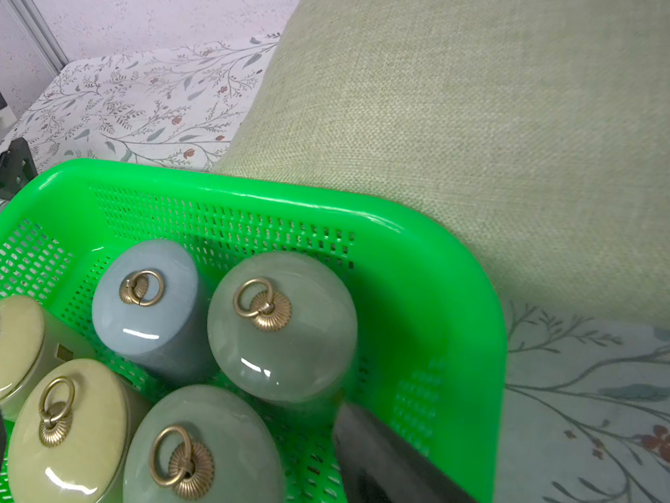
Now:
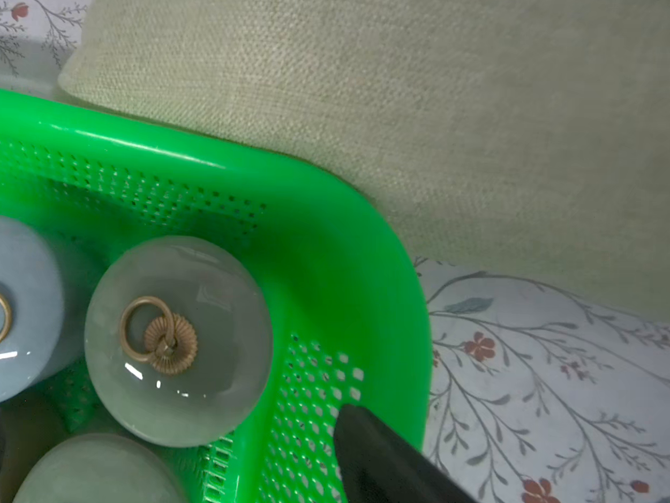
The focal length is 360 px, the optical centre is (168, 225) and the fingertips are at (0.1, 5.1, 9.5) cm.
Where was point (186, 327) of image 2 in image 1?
[282, 298]
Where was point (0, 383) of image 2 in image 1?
[150, 332]
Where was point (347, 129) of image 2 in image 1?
[407, 168]
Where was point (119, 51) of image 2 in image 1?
[250, 145]
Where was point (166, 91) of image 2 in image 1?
[279, 161]
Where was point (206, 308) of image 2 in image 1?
[300, 290]
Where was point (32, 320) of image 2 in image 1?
[175, 295]
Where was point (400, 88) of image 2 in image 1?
[443, 138]
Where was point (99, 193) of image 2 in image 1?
[229, 246]
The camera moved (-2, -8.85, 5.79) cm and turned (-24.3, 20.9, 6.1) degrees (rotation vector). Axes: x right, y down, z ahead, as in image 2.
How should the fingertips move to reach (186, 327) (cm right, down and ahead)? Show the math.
In image 1: (282, 298)
Lens distortion: small
Without the rotation = (282, 298) rotated by (24.3, -20.9, -6.1) degrees = (144, 137)
Shift in y = 137 − 327 = -190 px
Pixels from centre = 137 − 225 = -88 px
Depth = (focal length × move down − pixels from centre × move ahead) ÷ shift = (360 × (-8.85) − (-88) × 5.79) ÷ (-190) = (-3186 − (-509.52)) ÷ (-190) = -2676.48 ÷ (-190) = 14.1 cm
Right of the camera ≈ 0.7 cm
Down from the camera ≈ 3.7 cm
Offset = (right, down, depth) − fingertips = (0.7, 3.7, 14.1) − (0.1, 5.1, 9.5) = (0.6, -1.4, 4.6) cm
Is that point where the fingertips would close? no
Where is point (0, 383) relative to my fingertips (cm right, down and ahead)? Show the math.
In image 1: (150, 332)
Lens distortion: small
Without the rotation = (150, 332) rotated by (24.3, -20.9, -6.1) degrees = (15, 186)
Shift in y = 186 − 383 = -197 px
Pixels from centre = 186 − 225 = -39 px
Depth = (focal length × move down − pixels from centre × move ahead) ÷ shift = (360 × (-8.85) − (-39) × 5.79) ÷ (-197) = (-3186 − (-225.81)) ÷ (-197) = -2960.19 ÷ (-197) = 15.0 cm
Right of the camera ≈ -7.0 cm
Down from the camera ≈ 6.2 cm
Offset = (right, down, depth) − fingertips = (-7.0, 6.2, 15.0) − (0.1, 5.1, 9.5) = (-7.1, 1.1, 5.5) cm
Is that point where the fingertips would close? no
